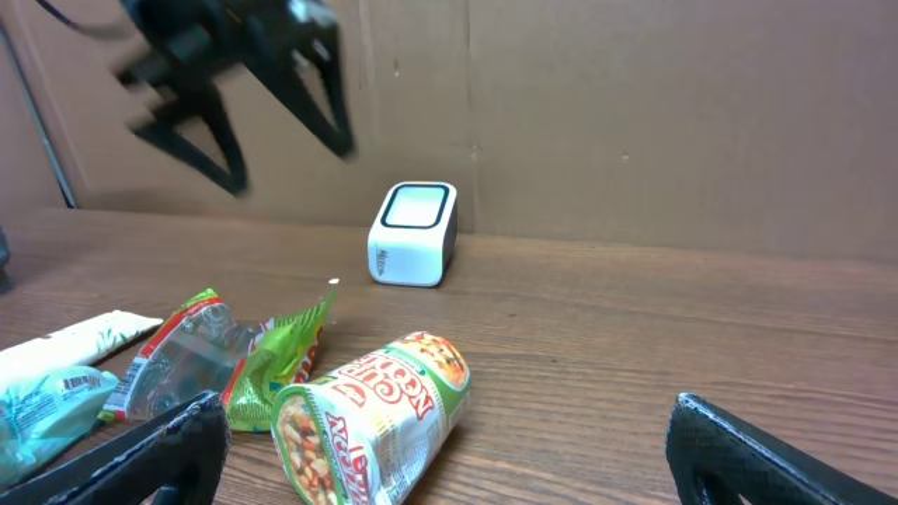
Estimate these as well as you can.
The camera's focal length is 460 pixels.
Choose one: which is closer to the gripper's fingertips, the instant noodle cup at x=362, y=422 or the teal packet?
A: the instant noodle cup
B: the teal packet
A: the instant noodle cup
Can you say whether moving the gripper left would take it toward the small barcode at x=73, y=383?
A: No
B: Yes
B: Yes
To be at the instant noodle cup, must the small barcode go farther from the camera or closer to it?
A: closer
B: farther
A: closer
